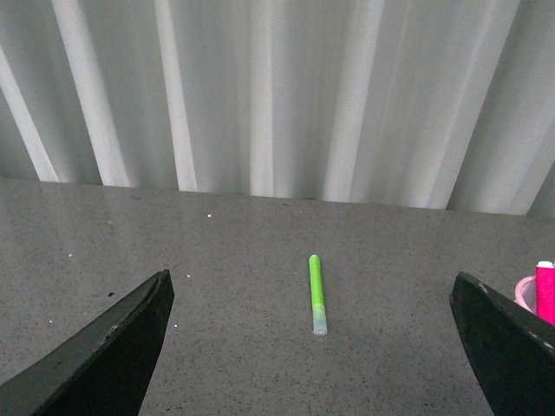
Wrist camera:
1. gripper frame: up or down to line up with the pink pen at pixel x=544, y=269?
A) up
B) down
B) down
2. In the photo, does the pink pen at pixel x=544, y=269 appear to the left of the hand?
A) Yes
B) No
B) No
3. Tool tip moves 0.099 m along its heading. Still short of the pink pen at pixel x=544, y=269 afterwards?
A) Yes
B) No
A) Yes
